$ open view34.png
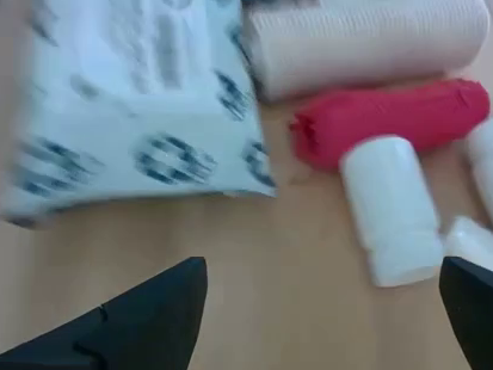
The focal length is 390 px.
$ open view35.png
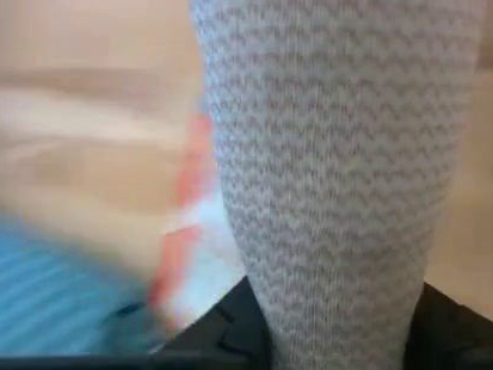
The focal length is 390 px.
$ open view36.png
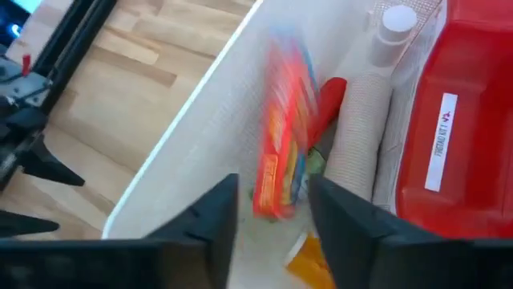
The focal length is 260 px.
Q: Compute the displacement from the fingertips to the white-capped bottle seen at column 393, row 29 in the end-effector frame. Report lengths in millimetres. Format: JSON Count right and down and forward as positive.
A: {"right_mm": 134, "down_mm": -74, "forward_mm": 201}
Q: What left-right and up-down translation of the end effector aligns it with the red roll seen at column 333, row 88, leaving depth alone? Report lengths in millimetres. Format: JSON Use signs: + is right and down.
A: {"right_mm": 74, "down_mm": -13}
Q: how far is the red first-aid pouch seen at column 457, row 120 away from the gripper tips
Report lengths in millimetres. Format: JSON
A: {"value_mm": 145}
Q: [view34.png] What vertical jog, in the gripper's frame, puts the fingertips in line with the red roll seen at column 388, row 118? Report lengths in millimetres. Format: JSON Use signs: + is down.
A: {"down_mm": -32}
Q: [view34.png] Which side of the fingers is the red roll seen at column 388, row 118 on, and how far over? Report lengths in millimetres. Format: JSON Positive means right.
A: {"right_mm": 35}
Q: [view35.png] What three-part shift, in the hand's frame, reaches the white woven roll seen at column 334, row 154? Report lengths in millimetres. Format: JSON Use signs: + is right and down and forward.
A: {"right_mm": -5, "down_mm": -44, "forward_mm": -38}
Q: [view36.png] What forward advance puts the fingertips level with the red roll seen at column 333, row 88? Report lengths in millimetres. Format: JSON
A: {"value_mm": 196}
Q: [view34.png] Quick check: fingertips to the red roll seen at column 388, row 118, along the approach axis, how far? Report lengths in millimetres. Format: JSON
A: {"value_mm": 108}
